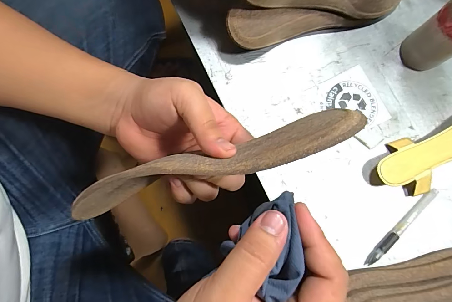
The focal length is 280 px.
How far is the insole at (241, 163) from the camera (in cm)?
23.2
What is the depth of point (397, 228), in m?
0.348
